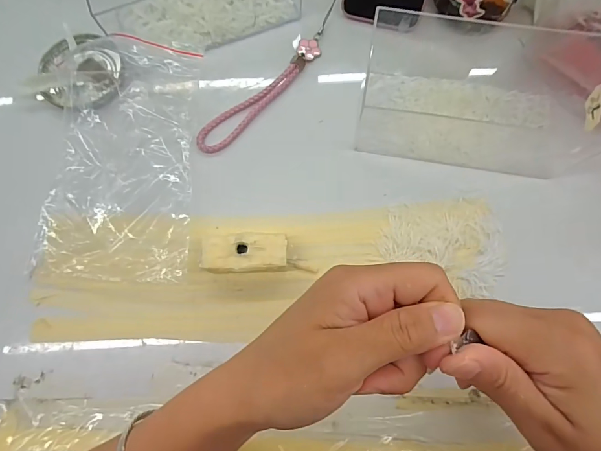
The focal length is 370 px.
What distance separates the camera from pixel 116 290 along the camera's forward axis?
29.8 cm

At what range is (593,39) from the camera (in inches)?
11.15

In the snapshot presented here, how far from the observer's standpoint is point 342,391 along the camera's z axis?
16.3 cm

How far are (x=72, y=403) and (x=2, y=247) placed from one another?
194 mm

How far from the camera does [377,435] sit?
27.2cm

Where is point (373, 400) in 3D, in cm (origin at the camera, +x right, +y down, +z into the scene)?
(5.5, 13.3, 28.2)

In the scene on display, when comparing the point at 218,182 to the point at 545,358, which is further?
the point at 218,182

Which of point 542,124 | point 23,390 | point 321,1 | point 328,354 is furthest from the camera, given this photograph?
point 321,1

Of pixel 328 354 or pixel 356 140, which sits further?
pixel 356 140

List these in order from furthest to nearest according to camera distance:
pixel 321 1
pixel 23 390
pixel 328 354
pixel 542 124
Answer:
pixel 321 1 > pixel 542 124 > pixel 23 390 > pixel 328 354

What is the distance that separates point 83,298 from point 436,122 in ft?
1.091

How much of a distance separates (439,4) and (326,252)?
0.858 feet

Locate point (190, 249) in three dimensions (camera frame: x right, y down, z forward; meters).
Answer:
(-0.087, 0.019, 0.290)

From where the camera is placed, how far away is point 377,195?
0.327m

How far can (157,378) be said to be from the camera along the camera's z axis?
290mm

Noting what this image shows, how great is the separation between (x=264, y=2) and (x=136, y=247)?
266mm

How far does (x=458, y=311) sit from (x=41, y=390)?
31.1cm

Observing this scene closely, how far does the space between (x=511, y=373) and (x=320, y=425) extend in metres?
0.152

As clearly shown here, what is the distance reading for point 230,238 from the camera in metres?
0.287

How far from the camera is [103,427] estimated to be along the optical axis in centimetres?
27.6

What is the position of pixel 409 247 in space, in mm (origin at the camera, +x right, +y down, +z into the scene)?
(90, 18, 307)

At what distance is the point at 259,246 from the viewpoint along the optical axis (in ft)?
0.942

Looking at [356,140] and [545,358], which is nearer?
[545,358]
